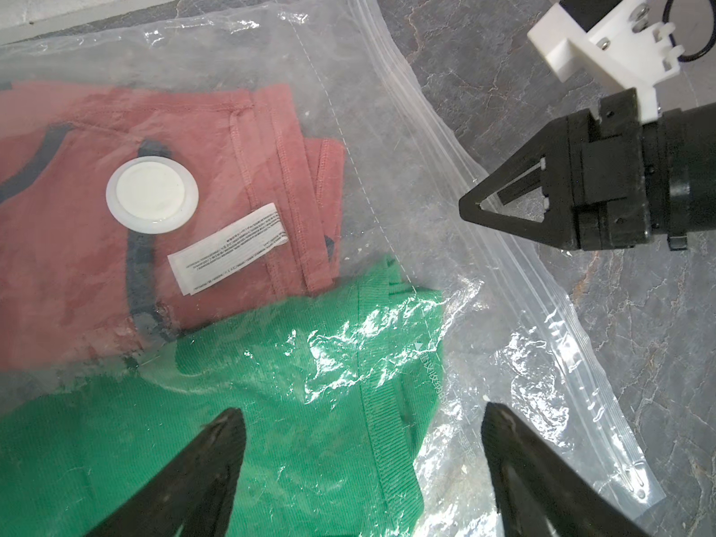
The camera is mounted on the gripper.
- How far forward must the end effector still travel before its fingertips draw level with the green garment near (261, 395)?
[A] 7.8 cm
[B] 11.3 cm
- A
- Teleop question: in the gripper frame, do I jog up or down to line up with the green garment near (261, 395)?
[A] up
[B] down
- B
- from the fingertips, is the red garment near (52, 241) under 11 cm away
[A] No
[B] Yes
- A
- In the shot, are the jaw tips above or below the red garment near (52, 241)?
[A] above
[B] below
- B
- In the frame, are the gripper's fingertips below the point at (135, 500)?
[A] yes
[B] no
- B
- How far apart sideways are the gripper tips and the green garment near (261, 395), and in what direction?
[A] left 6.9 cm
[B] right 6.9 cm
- A
